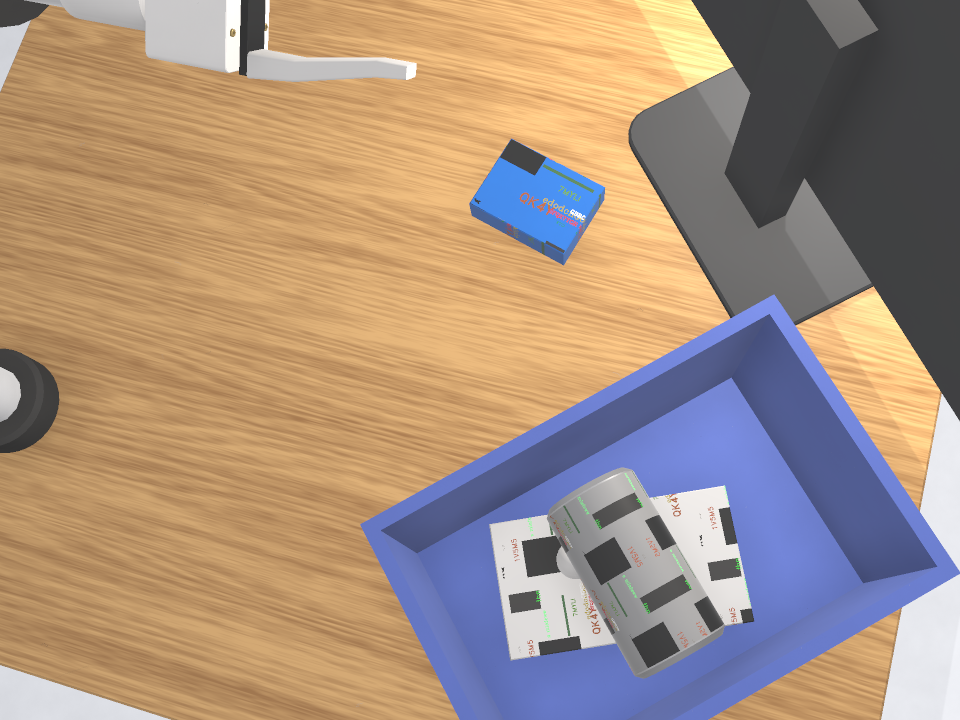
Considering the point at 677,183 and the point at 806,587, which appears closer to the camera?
the point at 806,587

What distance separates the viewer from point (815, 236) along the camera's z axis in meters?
0.862

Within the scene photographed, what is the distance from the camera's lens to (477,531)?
82.9cm

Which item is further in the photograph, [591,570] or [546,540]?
[546,540]

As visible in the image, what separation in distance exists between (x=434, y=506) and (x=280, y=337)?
264 mm

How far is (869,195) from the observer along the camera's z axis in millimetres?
717

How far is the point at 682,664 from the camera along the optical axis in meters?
0.792

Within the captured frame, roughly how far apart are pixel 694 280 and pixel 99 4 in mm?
483

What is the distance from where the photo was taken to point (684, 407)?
0.841 metres

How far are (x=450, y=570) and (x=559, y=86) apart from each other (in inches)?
16.49

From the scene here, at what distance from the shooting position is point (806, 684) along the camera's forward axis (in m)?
0.785

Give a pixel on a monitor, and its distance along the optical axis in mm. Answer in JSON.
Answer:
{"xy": [838, 131], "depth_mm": 716}

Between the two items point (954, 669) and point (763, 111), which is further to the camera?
point (954, 669)

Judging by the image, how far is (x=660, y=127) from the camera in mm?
897

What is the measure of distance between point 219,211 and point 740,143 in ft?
1.425

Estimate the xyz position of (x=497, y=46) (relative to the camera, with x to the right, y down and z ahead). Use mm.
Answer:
(15, -274, 940)

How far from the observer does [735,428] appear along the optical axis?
83.4 centimetres

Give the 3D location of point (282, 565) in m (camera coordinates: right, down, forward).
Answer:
(-0.154, 0.160, 0.837)
